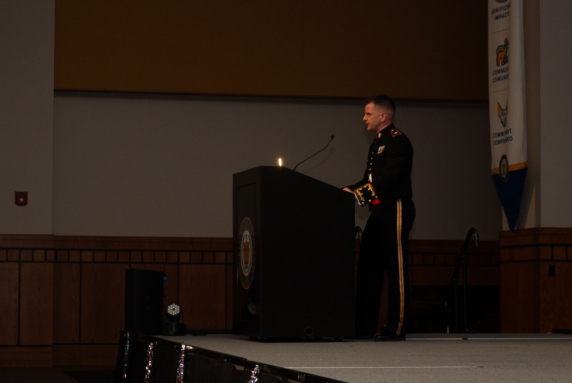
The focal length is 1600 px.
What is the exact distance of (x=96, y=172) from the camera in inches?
511

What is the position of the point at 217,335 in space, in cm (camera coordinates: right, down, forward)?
(-37, 77, 865)

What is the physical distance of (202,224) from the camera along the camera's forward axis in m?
13.2

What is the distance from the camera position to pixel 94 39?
1291 centimetres

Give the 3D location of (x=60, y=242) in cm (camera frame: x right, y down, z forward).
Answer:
(-179, 40, 1272)

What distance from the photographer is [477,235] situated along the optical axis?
12.1 m

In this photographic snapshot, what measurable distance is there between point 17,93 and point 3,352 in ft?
6.70

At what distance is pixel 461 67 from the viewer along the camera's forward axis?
13.7 metres

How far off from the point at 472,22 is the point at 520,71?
9.74 feet

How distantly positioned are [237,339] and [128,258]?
5.65 meters

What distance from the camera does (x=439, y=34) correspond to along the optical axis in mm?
13664

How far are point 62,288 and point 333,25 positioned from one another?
3.16 meters

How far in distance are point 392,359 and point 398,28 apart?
8644mm

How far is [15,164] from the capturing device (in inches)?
492

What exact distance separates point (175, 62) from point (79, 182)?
1.25 meters

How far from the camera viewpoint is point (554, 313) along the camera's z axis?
1056 cm

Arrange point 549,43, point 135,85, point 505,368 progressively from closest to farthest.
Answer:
point 505,368 → point 549,43 → point 135,85

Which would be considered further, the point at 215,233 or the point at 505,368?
the point at 215,233

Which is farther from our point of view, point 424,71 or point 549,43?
point 424,71

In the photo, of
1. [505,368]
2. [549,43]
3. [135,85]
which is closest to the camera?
[505,368]

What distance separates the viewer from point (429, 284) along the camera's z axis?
44.3 feet

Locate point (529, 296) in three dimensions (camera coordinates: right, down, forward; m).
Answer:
(1.64, 0.71, 10.81)
